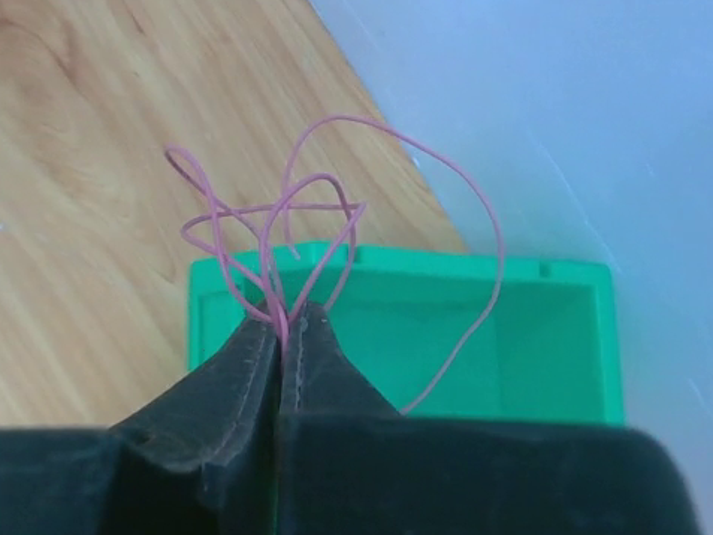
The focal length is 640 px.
pixel column 338, row 298 distance from lens	31 cm.
d_depth(pixel column 350, row 196, pixel column 689, row 57)	12 cm.
more distant of pixel column 564, row 9 / pixel column 121, row 26	Pixel column 121, row 26.
pixel column 526, row 238 depth estimate	33 cm.
depth of pixel column 447, row 150	34 cm.
